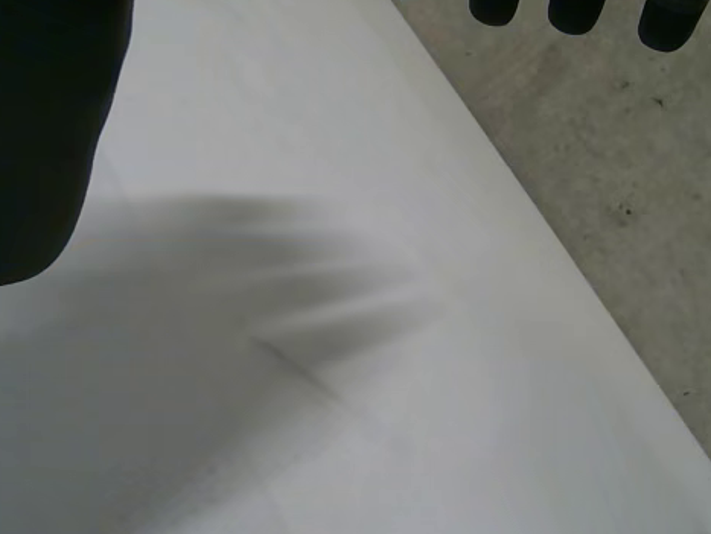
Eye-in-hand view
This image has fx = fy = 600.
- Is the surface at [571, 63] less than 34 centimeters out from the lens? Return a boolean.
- false
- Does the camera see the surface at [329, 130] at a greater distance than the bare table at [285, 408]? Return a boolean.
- true
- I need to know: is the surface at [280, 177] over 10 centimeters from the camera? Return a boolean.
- true
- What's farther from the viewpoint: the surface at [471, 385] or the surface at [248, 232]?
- the surface at [471, 385]
